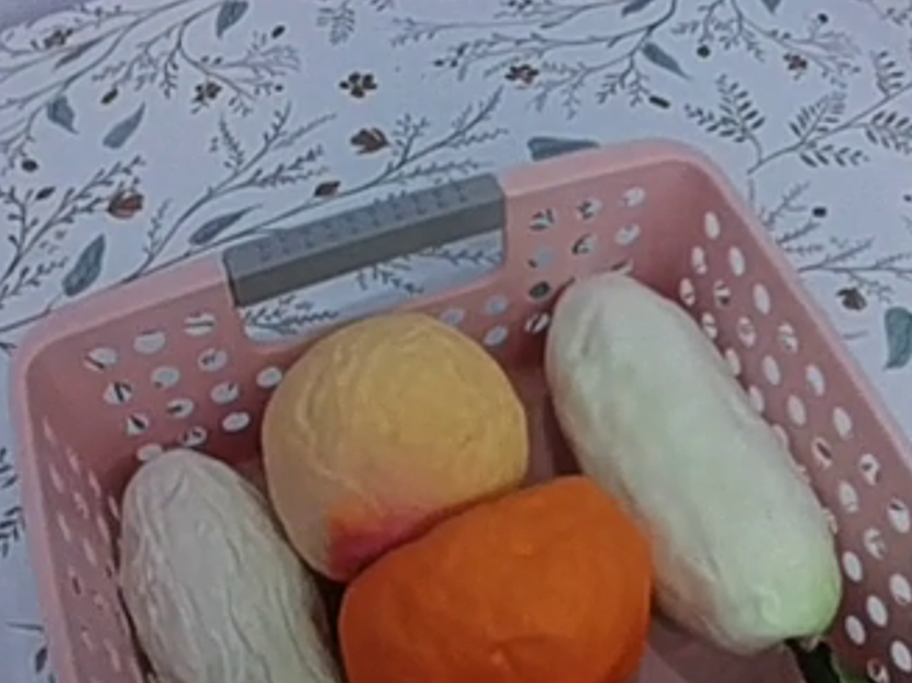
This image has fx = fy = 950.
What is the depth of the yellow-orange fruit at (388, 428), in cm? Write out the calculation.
Physical span ≈ 6.9 cm
Edge pixels: (272, 492), (500, 368)
Span in the image = √((500 - 272)² + (492 - 368)²) = 260 px
Depth = focal length × physical span / span in the image = 950 × 6.9 / 260 = 25.2 cm
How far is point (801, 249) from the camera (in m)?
0.37
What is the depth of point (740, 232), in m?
0.27
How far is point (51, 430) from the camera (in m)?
0.23
